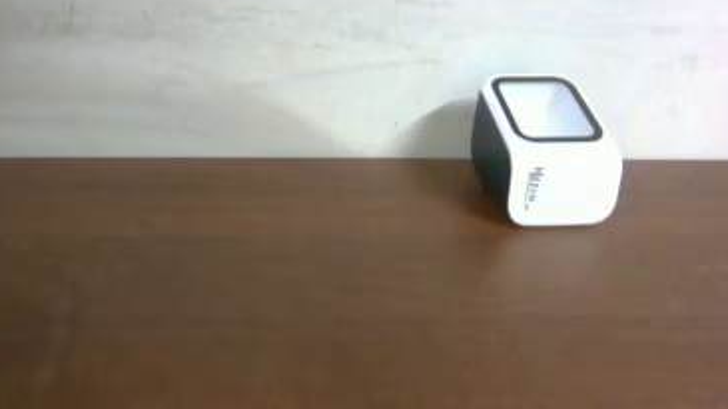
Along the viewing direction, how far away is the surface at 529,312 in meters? Roughly 0.441 m.
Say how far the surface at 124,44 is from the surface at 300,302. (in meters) About 0.304 m, straight-line.
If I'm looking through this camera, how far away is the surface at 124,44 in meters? The camera is 0.566 m from the surface at 124,44.
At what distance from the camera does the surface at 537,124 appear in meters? The surface at 537,124 sits about 0.549 m away.
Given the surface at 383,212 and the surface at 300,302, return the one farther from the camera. the surface at 383,212
